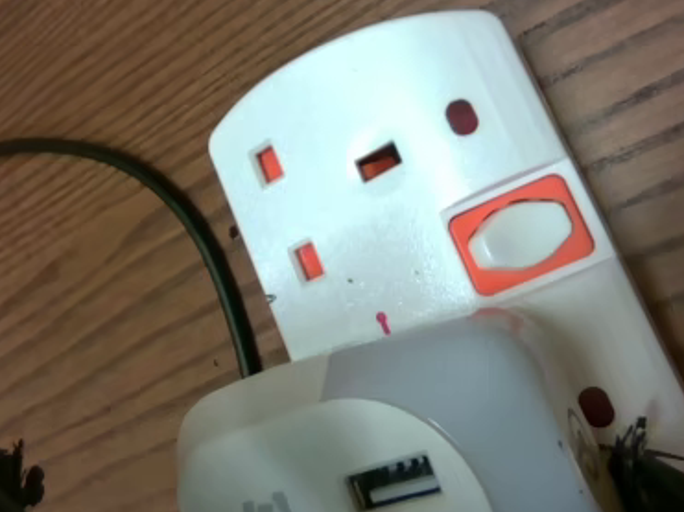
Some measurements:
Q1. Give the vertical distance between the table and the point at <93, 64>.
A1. approx. 0.0 inches

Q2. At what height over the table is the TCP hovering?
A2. approx. 2.0 inches

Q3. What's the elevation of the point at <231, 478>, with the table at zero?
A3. approx. 2.3 inches

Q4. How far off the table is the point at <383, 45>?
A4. approx. 1.0 inches

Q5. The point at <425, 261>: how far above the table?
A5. approx. 1.1 inches

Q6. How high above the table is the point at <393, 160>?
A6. approx. 1.0 inches

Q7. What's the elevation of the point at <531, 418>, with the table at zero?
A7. approx. 2.2 inches

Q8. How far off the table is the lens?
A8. approx. 5.2 inches

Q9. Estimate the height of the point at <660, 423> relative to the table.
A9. approx. 0.8 inches

